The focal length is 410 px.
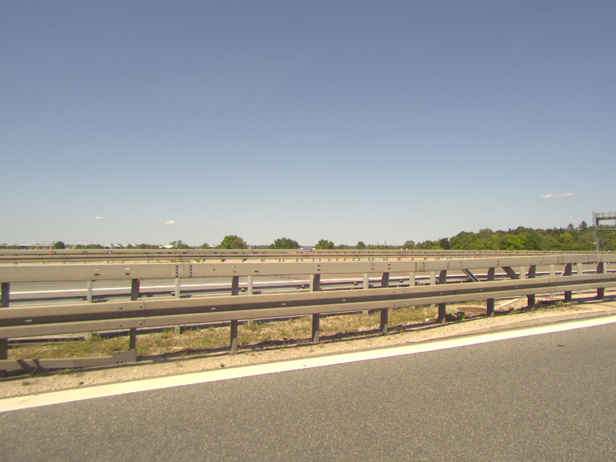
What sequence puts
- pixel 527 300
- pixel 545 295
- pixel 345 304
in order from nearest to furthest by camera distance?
pixel 345 304
pixel 527 300
pixel 545 295

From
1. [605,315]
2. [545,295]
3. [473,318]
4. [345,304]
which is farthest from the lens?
[545,295]

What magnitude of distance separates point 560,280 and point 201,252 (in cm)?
1830

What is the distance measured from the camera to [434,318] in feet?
25.8

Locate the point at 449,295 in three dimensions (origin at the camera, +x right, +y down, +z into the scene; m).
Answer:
(2.43, 1.06, 7.10)

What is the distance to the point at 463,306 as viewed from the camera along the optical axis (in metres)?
9.28

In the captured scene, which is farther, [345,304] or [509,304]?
[509,304]

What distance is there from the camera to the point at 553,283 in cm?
856

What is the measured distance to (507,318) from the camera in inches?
283

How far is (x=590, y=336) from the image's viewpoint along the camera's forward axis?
6.48 m

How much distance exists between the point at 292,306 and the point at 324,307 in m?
0.50

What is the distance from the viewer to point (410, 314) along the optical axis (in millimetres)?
8231

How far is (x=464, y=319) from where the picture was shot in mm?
7389

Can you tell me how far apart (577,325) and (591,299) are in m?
2.87

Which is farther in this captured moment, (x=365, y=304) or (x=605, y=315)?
(x=605, y=315)

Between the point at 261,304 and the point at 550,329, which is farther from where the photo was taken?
the point at 550,329

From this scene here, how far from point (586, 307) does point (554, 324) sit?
1.66 metres

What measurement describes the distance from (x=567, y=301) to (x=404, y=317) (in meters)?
3.68

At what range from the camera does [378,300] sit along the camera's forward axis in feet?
20.9

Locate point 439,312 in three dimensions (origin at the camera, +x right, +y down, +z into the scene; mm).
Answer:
(2403, 1433, 7520)

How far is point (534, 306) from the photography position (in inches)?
330

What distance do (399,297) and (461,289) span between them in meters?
1.56

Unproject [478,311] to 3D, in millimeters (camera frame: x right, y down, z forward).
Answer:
(3504, 1592, 8472)
